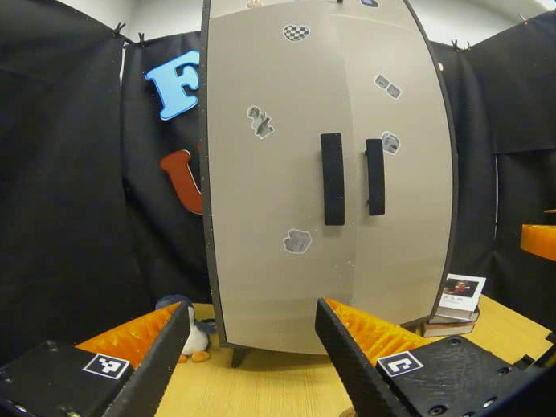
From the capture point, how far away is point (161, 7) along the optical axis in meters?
0.94

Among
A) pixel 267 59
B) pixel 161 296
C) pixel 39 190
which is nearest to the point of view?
pixel 267 59

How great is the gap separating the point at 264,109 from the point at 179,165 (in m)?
0.72

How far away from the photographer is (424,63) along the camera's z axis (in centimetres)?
39.2

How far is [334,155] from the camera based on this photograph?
36.2cm

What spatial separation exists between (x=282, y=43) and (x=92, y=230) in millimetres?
889

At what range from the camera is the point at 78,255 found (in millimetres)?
675

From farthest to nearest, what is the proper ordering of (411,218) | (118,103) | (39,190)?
(118,103) > (39,190) > (411,218)

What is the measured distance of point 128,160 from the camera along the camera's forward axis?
3.114 feet

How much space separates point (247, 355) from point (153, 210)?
0.75m

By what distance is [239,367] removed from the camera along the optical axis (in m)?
0.56

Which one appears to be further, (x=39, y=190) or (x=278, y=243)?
(x=39, y=190)

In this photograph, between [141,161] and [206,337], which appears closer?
[206,337]

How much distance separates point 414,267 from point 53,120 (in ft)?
3.52

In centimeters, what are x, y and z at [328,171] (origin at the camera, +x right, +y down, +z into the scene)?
(7.3, -6.0, 36.7)

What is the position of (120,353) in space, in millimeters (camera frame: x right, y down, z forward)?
(-62, 70, 76)

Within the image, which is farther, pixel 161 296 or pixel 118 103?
pixel 161 296

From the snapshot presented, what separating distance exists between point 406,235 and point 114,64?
1230 mm

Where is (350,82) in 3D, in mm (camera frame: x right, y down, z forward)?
(124, -232, 370)

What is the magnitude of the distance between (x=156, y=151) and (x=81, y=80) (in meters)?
0.47

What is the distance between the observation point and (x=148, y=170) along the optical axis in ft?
3.21

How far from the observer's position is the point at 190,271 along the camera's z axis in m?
1.09

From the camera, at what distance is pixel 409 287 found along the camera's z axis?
0.47 meters
